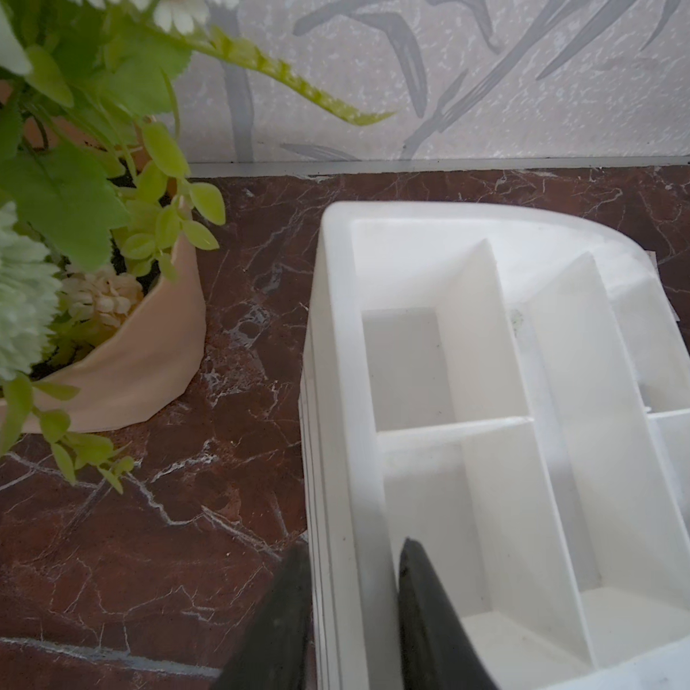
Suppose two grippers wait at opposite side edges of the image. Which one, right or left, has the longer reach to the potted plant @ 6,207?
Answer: Right
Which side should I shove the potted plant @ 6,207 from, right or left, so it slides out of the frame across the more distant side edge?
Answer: Left
